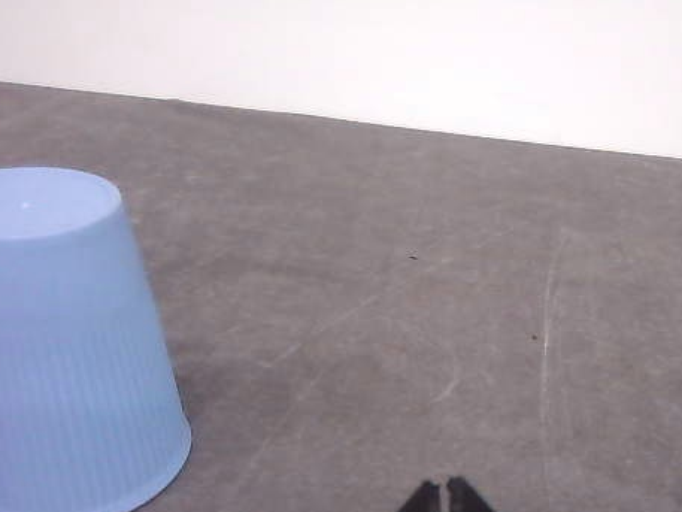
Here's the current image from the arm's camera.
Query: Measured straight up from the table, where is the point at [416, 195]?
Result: About 0.0 cm
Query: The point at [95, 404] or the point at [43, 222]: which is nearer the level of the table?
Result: The point at [95, 404]
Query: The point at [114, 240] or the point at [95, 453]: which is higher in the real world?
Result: The point at [114, 240]
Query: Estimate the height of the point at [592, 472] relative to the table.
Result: About 0.0 cm
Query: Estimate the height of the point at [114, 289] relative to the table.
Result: About 8.3 cm
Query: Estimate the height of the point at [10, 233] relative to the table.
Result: About 10.7 cm
